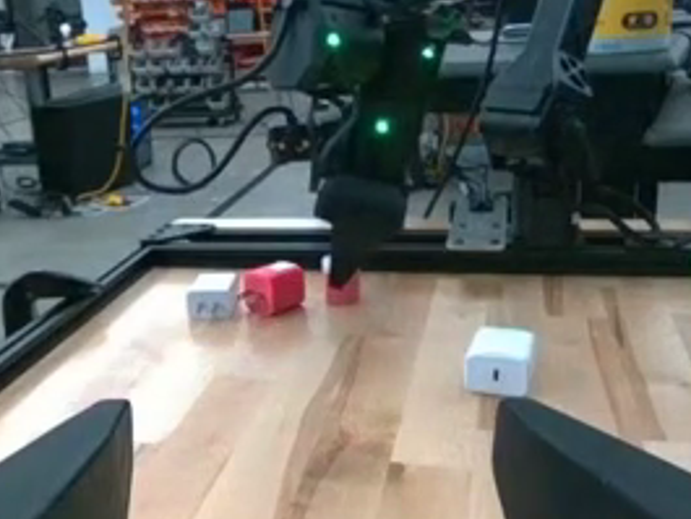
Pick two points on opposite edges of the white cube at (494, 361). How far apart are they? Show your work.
True span: about 4.0 cm
Endpoints: (465, 361), (533, 361)
Span in the image = 533 - 465 = 68 px
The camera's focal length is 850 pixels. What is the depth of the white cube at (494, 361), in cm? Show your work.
Distance = focal length * true span / span in the image = 850 * 4.0 / 68 = 50.0 cm
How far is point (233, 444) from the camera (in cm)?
49.2
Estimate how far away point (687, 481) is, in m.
0.079
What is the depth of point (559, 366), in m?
0.554
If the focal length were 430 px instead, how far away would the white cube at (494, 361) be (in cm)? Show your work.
Distance = focal length * true span / span in the image = 430 * 4.0 / 68 = 25.3 cm
